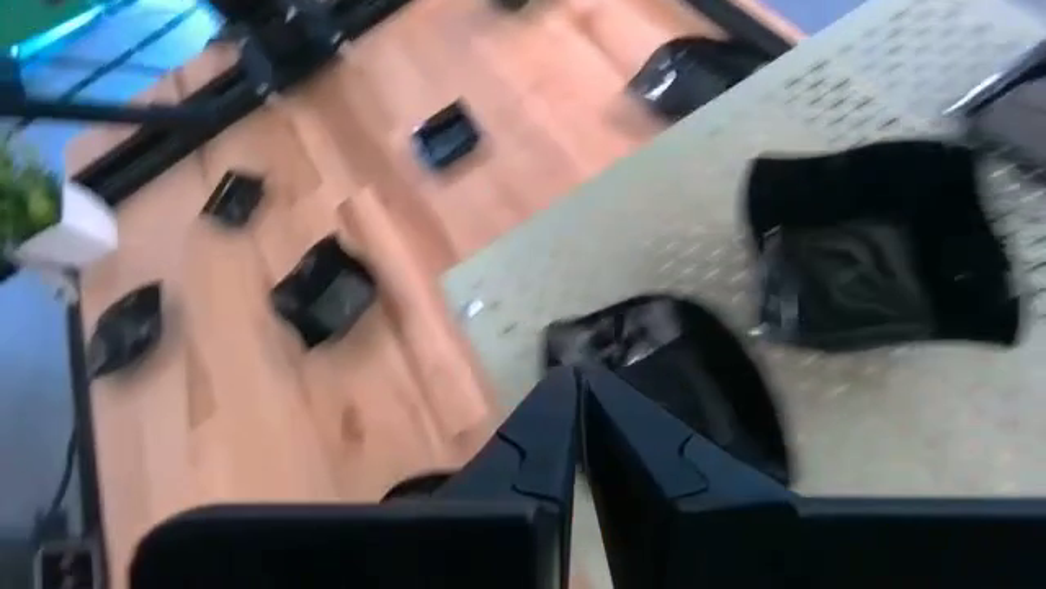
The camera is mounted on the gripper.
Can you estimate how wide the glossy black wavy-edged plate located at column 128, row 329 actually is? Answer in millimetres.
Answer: 93 mm.
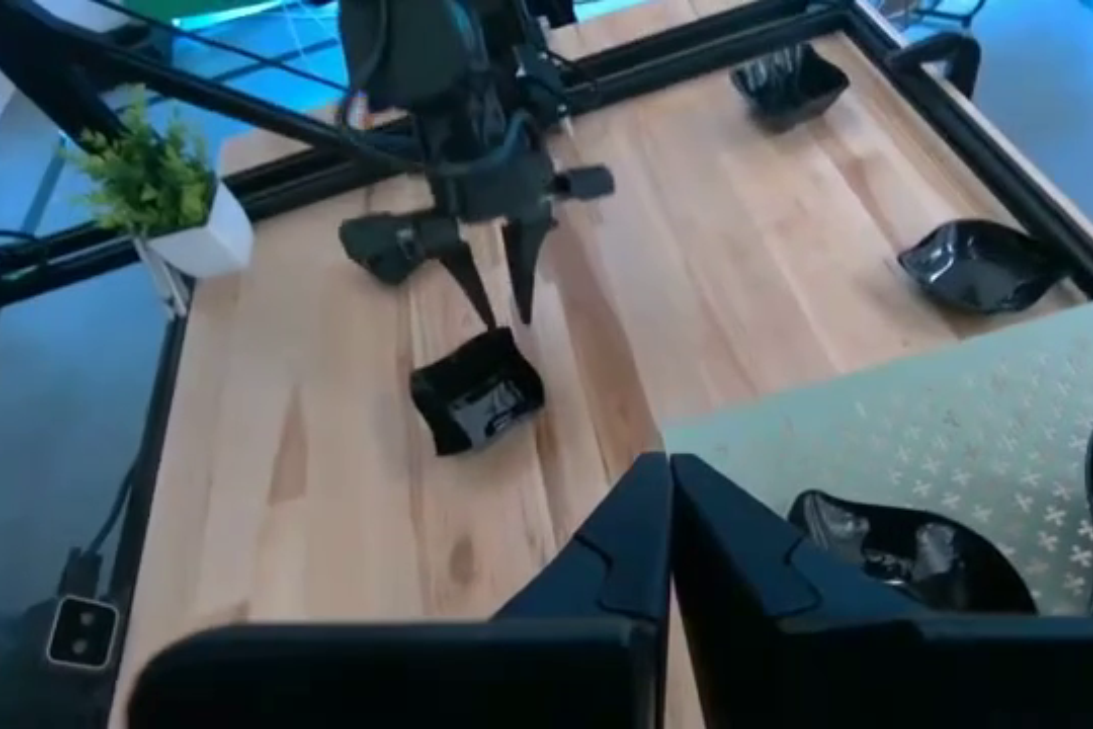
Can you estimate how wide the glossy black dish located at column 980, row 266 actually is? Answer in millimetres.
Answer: 87 mm.
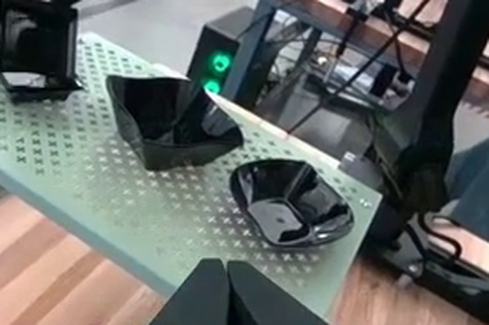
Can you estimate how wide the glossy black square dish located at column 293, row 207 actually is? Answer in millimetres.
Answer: 77 mm.
